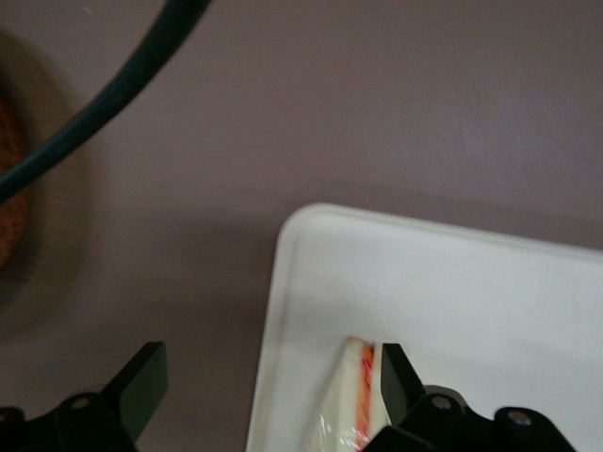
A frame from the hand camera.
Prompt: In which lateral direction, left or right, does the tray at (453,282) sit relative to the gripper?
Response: right

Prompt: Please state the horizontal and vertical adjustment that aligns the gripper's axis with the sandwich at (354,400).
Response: 5.0 centimeters to the right and 9.1 centimeters down

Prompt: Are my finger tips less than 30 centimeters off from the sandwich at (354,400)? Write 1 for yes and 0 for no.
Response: 1

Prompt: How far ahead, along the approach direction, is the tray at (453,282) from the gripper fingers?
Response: 9.6 centimeters

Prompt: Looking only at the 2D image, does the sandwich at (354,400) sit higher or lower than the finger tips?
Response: lower

